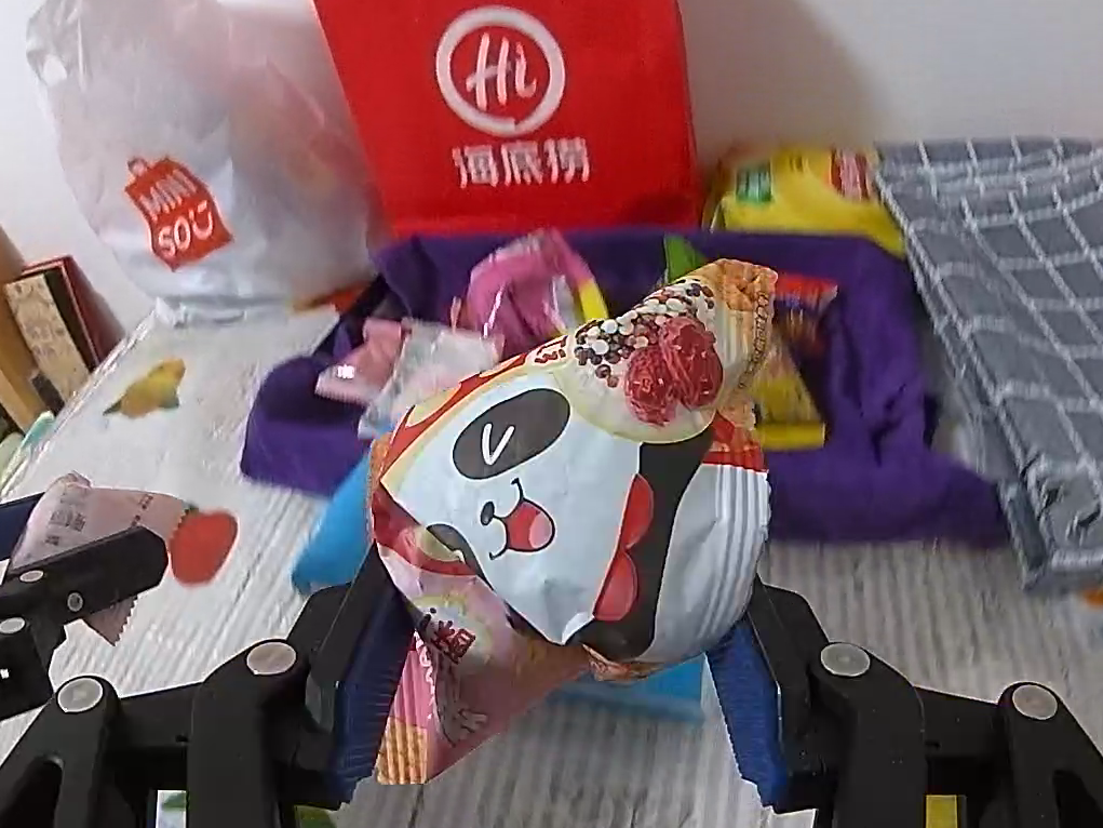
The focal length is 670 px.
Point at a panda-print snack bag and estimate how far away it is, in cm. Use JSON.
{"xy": [572, 511], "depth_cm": 8.4}
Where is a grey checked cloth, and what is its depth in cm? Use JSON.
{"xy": [1027, 238], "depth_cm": 35.1}
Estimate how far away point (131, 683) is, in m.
0.25
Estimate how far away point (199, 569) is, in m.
0.30
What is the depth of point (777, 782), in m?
0.06
